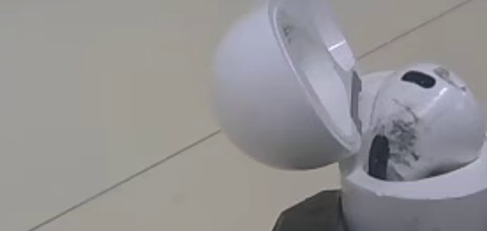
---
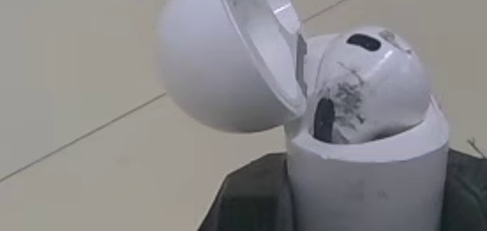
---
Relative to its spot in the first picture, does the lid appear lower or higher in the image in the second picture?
Higher
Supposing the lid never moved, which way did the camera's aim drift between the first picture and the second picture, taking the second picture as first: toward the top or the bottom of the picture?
The top
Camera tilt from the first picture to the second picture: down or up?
Down
